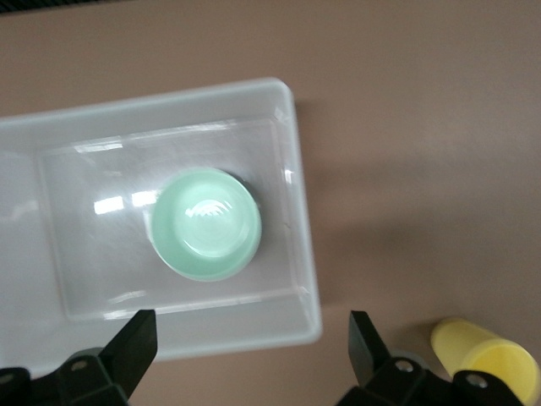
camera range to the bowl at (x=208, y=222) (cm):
39.7
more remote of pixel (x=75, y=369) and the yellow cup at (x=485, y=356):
yellow cup at (x=485, y=356)
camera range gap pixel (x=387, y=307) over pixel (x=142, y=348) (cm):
26.7
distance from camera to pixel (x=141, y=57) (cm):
38.6
